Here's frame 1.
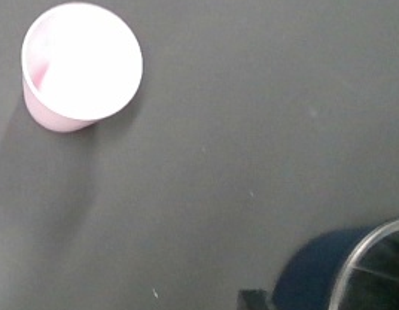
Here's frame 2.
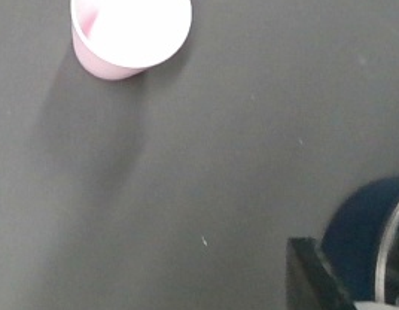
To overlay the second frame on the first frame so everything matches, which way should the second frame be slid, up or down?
down
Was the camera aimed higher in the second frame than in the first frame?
no
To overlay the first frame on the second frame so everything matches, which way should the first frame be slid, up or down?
up
